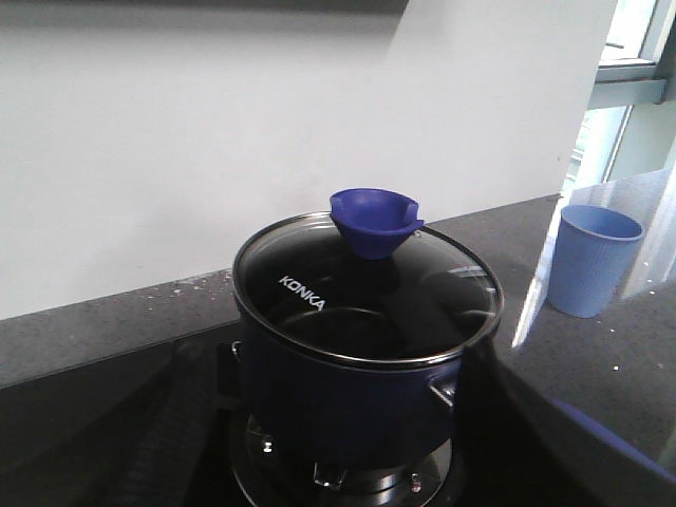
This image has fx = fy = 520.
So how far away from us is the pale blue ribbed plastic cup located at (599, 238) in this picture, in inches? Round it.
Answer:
20 in
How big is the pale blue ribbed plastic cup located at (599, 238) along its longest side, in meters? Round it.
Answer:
0.12 m
